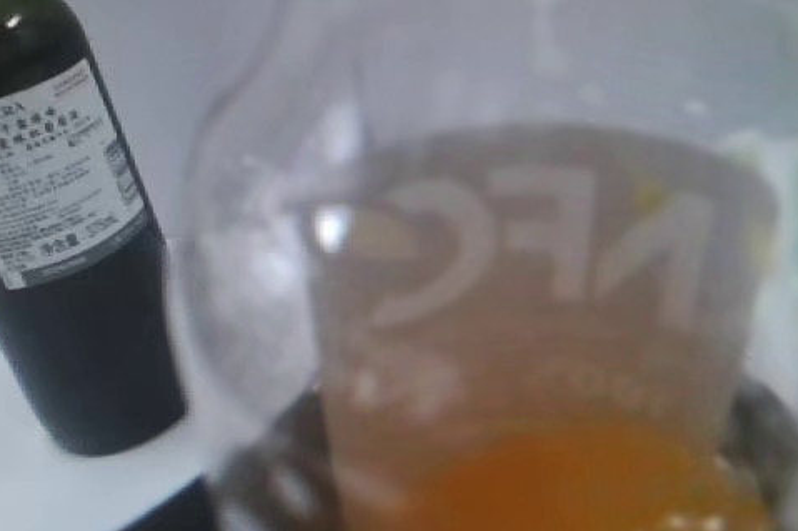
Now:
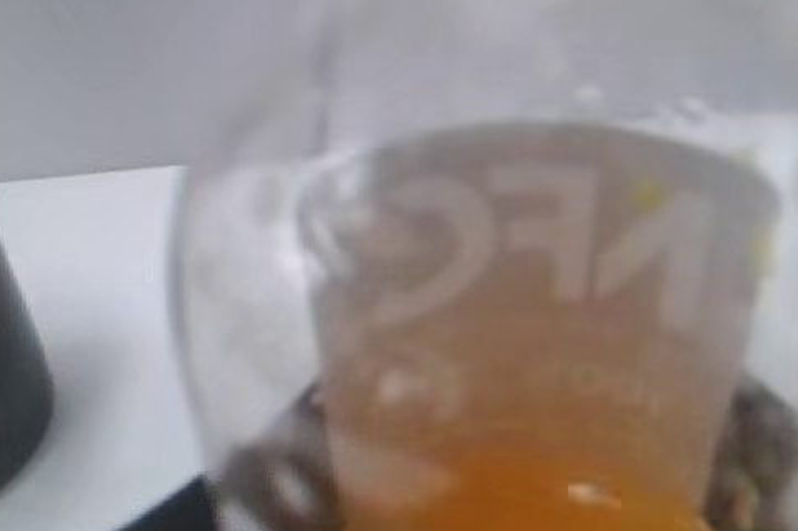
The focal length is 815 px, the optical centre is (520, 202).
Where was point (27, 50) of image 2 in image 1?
[184, 154]
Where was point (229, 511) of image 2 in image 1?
on the gripper
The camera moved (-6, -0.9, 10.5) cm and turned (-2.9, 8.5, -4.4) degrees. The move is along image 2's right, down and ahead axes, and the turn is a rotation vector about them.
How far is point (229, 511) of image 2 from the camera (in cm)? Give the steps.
Match in image 1: it moves with the camera, so can't triangulate
Estimated depth ≈ 8.0 cm
